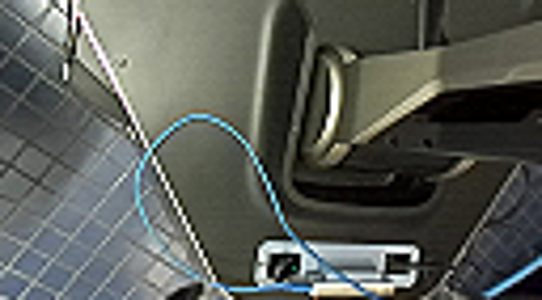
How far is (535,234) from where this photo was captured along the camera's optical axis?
1.10m

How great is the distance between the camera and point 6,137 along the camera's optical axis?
0.60 meters

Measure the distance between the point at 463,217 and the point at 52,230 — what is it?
2.177 ft

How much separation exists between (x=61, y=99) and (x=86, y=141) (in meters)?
0.08

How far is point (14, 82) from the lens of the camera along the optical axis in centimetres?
58.7

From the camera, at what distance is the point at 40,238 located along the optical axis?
64.7 cm

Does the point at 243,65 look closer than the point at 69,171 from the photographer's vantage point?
Yes

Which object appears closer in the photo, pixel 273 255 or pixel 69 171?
pixel 273 255

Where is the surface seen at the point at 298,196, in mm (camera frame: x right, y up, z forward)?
(29, -50, 405)

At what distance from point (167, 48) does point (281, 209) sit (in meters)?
0.21

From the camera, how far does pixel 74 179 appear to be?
64.7 centimetres

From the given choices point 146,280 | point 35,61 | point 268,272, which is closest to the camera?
point 268,272

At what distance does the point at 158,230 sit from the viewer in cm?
71.4

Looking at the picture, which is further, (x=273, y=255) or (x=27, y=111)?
(x=27, y=111)

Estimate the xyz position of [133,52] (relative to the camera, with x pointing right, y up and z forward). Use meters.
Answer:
(-0.134, 0.094, 0.361)

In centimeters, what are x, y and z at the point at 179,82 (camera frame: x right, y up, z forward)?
(-9.2, 6.8, 37.8)

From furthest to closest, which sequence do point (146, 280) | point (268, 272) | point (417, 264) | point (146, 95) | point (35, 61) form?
point (146, 280) > point (35, 61) > point (417, 264) > point (268, 272) > point (146, 95)

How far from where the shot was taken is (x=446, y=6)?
49.1 centimetres

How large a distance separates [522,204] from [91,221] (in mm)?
1068

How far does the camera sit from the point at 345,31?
470 mm

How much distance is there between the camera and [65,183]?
644 mm

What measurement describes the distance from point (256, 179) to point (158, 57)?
0.16 m

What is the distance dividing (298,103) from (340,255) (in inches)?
7.93
